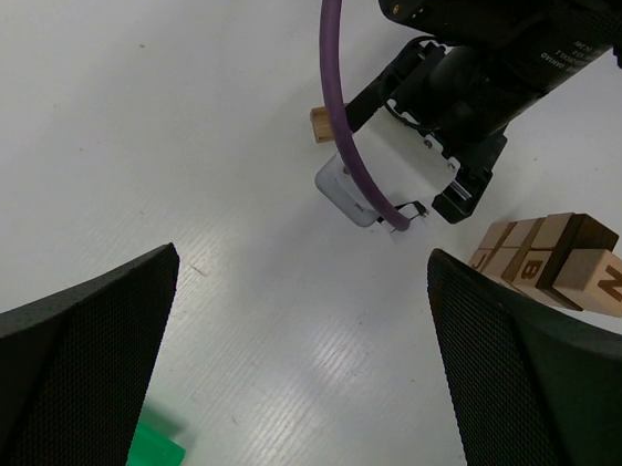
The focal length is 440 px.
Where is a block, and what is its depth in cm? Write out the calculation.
Position in the image: (595, 278)
Opposite edges: (583, 308), (613, 255)
Span in pixels = √((613 - 583)² + (308 - 255)²) = 61 px
Real span ≈ 3.8 cm
Depth = focal length × real span / span in pixels = 440 × 3.8 / 61 = 27.4 cm
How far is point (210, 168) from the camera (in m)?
0.39
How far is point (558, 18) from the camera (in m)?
0.18
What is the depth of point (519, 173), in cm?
43.0
